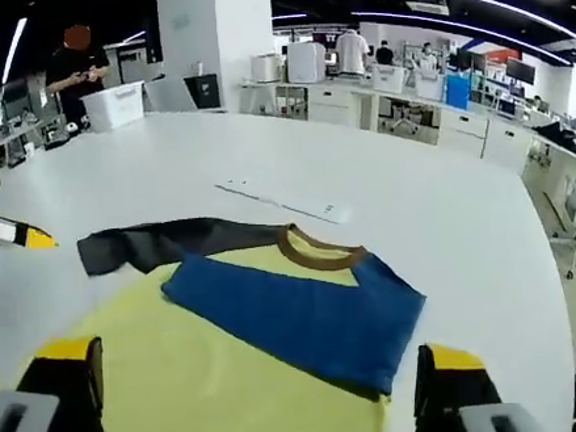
**Question:** Is the spot at pixel (162,32) more remote from the camera than the brown collar at pixel (322,250)?
A. Yes B. No
**Answer:** A.

**Question:** Which is nearer to the camera, would you say: the black sleeve at pixel (151,244) or the thin pale strip at pixel (285,196)?
A. the black sleeve B. the thin pale strip
**Answer:** A.

**Question:** the depth at the white table at pixel (455,222)?
A. 210 cm B. 99 cm C. 47 cm
**Answer:** C.

**Question:** Of the spot at pixel (131,263) and the blue sleeve at pixel (301,306), which is a longer way from the camera?
A. the blue sleeve at pixel (301,306) B. the spot at pixel (131,263)
**Answer:** B.

**Question:** Range to the spot at pixel (269,133)?
A. 93 cm B. 617 cm C. 175 cm D. 329 cm
**Answer:** A.

**Question:** For this image, determine the depth of the spot at pixel (466,210).
A. 26 cm B. 190 cm C. 98 cm D. 50 cm
**Answer:** D.

**Question:** Distance from the blue sleeve at pixel (301,306) to the thin pale strip at pixel (285,196)?
A. 28 cm B. 9 cm C. 16 cm D. 49 cm
**Answer:** A.

**Question:** What's the camera depth reading for the spot at pixel (138,311)?
A. 54 cm B. 16 cm C. 100 cm D. 30 cm
**Answer:** D.

